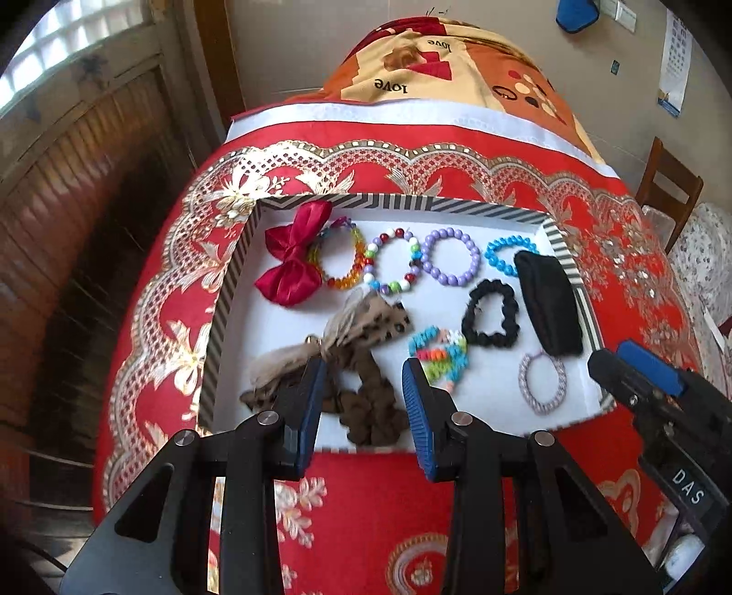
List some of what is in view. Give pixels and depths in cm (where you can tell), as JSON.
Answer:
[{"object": "coloured coil band", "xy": [442, 357]}, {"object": "leopard bow", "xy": [357, 323], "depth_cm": 20.5}, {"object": "purple bead bracelet", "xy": [451, 259]}, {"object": "black pouch", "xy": [549, 307], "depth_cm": 20.7}, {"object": "striped-rim tray", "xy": [348, 202], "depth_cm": 27.3}, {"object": "brown scrunchie", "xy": [366, 408], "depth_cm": 17.9}]

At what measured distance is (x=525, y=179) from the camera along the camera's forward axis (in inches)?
12.73

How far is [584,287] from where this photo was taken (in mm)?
212

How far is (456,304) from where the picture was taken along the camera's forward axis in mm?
243

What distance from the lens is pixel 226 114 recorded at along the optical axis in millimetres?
532

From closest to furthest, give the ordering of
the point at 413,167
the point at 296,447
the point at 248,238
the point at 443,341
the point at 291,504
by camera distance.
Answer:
1. the point at 296,447
2. the point at 291,504
3. the point at 443,341
4. the point at 248,238
5. the point at 413,167

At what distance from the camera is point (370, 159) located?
0.320m

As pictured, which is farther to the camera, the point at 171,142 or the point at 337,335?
the point at 171,142

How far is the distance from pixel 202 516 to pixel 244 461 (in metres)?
0.023

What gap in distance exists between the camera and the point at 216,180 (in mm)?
328

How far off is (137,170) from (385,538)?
0.595 metres

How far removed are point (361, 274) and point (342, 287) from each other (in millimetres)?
22

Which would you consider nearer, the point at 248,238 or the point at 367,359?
the point at 367,359

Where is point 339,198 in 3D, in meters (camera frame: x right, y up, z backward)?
(-0.023, 0.101, -0.269)

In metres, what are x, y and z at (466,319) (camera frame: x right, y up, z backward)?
(0.087, -0.016, -0.224)

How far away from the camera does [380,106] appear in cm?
33.9

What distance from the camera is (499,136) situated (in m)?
0.328

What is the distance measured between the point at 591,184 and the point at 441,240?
334mm
